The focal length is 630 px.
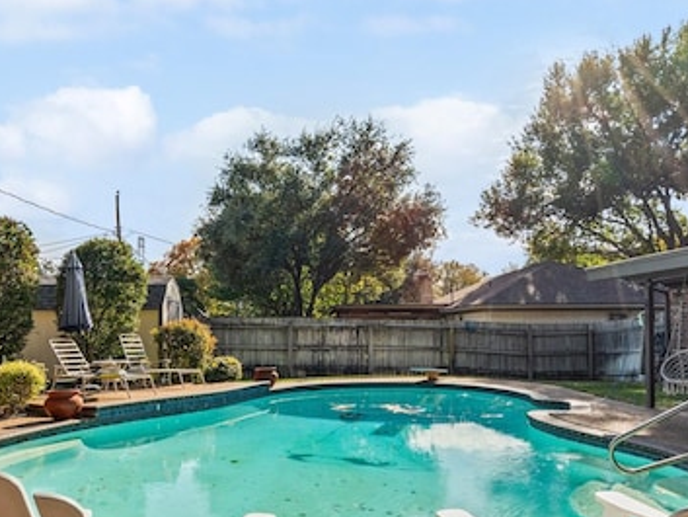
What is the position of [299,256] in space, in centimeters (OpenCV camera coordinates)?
(-156, -2, 2181)

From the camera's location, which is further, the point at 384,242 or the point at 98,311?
the point at 384,242

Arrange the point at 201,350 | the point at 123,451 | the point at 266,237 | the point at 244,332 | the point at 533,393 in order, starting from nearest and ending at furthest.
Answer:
the point at 123,451
the point at 533,393
the point at 201,350
the point at 244,332
the point at 266,237

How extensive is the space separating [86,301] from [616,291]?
1506 centimetres

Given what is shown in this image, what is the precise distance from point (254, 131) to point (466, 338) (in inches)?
420

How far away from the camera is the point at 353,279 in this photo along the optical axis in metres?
25.5

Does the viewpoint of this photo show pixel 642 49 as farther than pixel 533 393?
Yes

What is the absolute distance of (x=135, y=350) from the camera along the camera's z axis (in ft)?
44.3

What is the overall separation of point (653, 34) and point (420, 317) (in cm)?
1188

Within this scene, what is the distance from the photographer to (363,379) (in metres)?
15.2

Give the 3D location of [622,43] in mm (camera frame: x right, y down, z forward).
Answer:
(9335, -7110, 21867)

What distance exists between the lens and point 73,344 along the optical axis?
12.0 meters

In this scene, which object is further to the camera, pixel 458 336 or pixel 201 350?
pixel 458 336

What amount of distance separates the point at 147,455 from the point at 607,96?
776 inches

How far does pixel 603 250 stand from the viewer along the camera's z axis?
2509 centimetres

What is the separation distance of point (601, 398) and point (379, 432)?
451 cm

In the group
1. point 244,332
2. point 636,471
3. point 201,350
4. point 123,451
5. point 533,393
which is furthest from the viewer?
point 244,332

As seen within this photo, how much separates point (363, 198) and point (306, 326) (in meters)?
6.58

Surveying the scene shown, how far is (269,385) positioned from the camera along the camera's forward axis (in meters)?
13.7

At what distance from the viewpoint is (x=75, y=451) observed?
800cm

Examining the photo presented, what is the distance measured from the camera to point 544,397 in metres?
11.5

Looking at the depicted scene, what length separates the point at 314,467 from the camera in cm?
735

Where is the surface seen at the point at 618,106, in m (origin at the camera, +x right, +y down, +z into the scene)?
(9.16, -5.00, 21.56)
